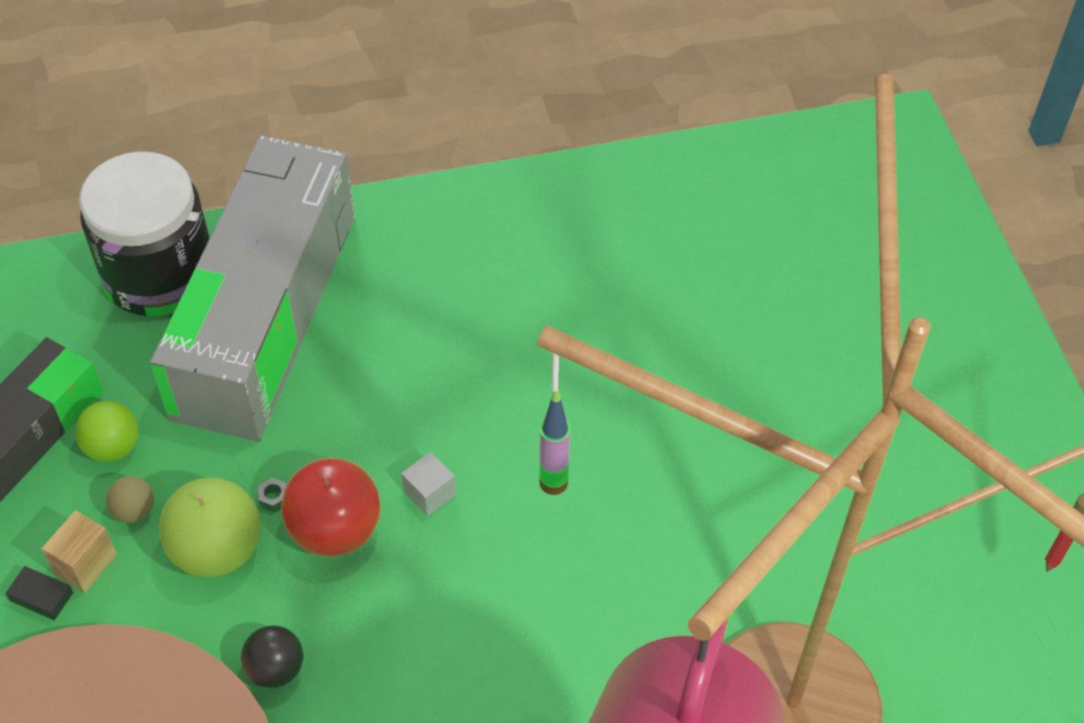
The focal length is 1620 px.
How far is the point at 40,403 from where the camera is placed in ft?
3.701

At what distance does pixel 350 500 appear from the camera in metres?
1.064

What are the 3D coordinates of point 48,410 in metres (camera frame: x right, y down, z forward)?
(-0.343, 0.034, 1.127)

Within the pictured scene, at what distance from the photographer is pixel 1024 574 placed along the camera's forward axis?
1.101 meters

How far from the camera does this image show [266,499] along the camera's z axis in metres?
1.118

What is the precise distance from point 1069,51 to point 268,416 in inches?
60.88

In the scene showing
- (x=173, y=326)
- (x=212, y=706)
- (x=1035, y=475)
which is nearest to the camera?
(x=1035, y=475)

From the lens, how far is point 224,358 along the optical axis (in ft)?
3.628

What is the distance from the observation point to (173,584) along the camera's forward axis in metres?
1.091

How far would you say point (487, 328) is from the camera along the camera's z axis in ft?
3.989

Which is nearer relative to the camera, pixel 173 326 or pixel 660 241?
pixel 173 326

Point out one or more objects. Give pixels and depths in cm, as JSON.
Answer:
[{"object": "block", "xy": [80, 551], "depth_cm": 106.2}, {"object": "mug", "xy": [663, 694], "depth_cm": 70.5}]

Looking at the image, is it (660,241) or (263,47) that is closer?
(660,241)

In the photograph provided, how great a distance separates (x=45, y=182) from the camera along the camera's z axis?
7.858 feet

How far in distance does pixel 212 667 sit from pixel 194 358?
0.210 meters

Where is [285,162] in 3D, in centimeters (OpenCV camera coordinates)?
(-19.1, -14.8, 120.8)

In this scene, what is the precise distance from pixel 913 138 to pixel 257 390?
0.578 m

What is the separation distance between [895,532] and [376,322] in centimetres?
48.7
